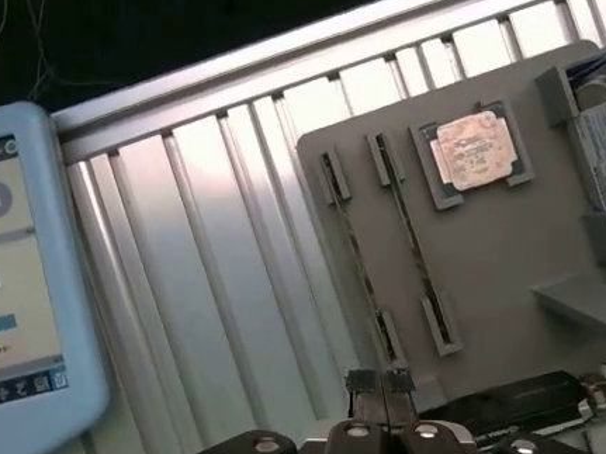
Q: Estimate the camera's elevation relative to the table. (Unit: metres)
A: about 0.369 m
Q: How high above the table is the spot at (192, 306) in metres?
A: about 0.000 m
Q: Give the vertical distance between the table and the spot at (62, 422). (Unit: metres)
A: about 0.038 m
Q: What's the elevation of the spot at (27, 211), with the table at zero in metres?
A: about 0.035 m
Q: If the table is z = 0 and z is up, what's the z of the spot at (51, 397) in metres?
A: about 0.037 m
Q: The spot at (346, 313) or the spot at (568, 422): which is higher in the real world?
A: the spot at (568, 422)
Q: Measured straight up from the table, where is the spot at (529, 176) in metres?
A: about 0.015 m
